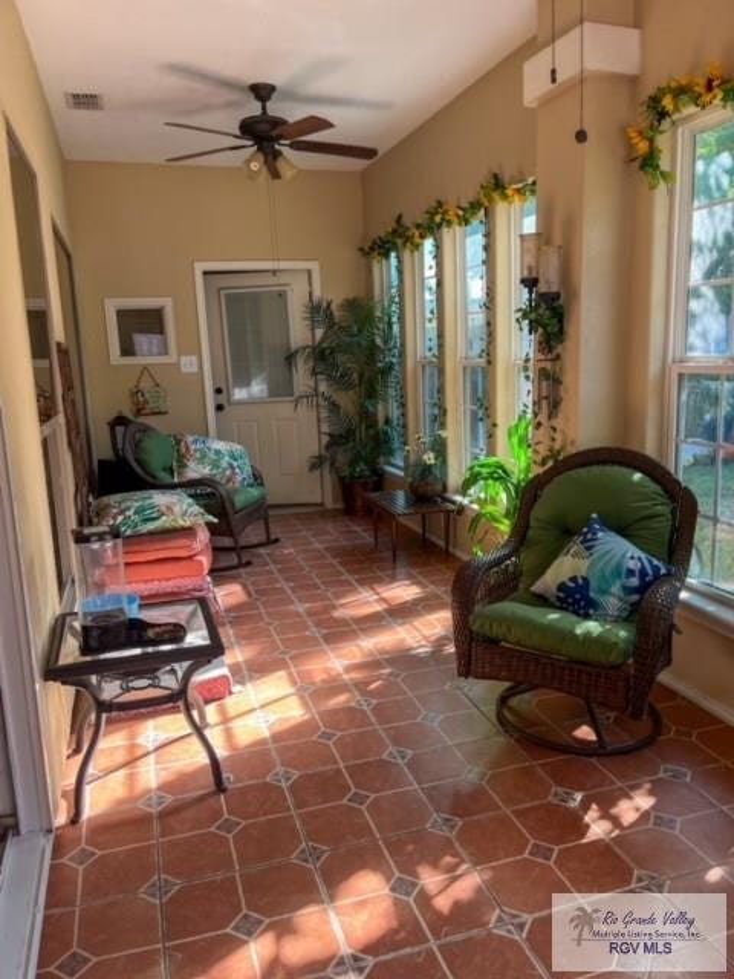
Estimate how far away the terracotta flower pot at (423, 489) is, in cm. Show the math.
Edges: (408, 488), (442, 488)
Real size: about 22.2 cm
Size in pixels = 442 - 408 = 34 px
Focal length: about 730 px
Depth = focal length * real size / size in pixels = 730 * 22.2 / 34 = 476.6 cm
